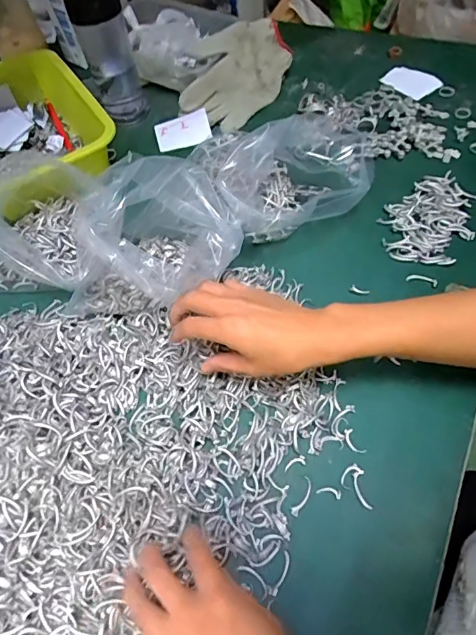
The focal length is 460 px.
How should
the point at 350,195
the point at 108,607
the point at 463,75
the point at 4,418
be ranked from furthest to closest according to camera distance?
the point at 463,75, the point at 350,195, the point at 4,418, the point at 108,607

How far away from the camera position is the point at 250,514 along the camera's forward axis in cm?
37.1

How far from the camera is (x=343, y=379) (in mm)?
424

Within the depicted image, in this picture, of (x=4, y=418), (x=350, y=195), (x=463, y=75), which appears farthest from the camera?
(x=463, y=75)

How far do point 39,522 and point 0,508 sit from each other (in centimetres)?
3.2

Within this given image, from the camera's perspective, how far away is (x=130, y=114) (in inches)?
26.77

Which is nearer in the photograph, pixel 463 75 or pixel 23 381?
pixel 23 381

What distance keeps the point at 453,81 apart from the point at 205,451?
61.1cm

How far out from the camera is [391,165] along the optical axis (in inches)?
22.53

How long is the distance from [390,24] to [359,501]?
1.655 metres

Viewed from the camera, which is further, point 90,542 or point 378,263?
point 378,263

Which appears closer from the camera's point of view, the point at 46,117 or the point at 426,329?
the point at 426,329

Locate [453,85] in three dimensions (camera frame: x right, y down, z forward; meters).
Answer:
(0.301, -0.324, 0.645)

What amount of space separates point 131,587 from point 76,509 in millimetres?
91

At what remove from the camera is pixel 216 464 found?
0.394 metres

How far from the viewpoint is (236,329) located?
366 mm

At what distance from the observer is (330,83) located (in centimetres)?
69.6

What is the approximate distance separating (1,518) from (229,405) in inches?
7.90

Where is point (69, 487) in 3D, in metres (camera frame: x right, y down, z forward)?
(-0.139, 0.141, 0.381)

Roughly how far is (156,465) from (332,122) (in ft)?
1.596

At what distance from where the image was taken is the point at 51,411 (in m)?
0.397

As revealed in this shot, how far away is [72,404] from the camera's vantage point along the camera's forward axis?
0.407m

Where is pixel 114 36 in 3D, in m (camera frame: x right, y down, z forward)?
(-0.166, -0.376, 0.618)
